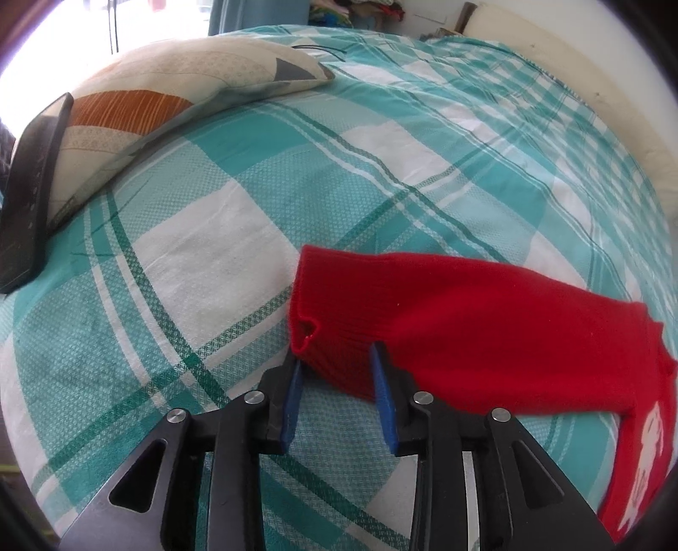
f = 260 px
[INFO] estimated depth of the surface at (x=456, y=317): 12 cm
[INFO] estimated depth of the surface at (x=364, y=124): 21 cm
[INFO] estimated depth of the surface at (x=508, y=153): 24 cm
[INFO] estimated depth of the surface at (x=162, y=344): 9 cm
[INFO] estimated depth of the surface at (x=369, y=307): 12 cm
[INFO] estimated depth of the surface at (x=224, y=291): 11 cm
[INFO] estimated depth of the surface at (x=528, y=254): 16 cm
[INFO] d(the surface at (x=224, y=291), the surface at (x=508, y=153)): 33 cm
